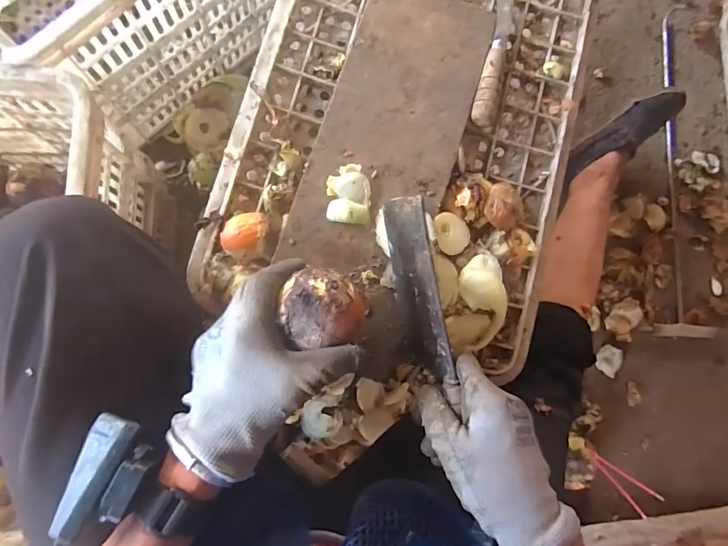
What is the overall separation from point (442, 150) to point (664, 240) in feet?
1.900

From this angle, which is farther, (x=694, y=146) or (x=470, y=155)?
(x=694, y=146)

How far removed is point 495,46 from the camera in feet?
1.442

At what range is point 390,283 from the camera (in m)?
0.397

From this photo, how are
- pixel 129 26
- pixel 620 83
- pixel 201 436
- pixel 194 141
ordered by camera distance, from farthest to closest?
pixel 620 83, pixel 194 141, pixel 129 26, pixel 201 436

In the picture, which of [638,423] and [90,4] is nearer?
[90,4]

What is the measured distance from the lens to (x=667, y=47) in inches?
31.70

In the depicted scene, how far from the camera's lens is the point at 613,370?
2.390 feet

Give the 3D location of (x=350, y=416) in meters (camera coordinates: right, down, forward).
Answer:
(-0.018, 0.194, 0.581)

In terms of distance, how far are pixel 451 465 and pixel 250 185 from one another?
0.990ft

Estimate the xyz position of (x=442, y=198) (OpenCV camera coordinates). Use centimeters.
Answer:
(7.7, -7.4, 41.5)

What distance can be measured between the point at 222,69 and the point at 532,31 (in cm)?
45.6

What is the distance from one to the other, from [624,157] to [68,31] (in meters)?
0.764

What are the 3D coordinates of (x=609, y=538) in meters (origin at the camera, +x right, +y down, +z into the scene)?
(0.386, 0.418, 0.684)

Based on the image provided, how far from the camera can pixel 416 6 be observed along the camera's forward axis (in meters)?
0.438

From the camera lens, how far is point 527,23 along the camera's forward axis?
46.9cm

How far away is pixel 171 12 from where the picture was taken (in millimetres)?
494

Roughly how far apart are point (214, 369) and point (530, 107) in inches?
16.17

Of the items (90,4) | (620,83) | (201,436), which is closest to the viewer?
(201,436)

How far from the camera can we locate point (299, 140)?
0.420 meters

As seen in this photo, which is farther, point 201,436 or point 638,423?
point 638,423

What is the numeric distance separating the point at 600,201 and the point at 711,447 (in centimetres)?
47.3

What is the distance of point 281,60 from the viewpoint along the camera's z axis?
423mm
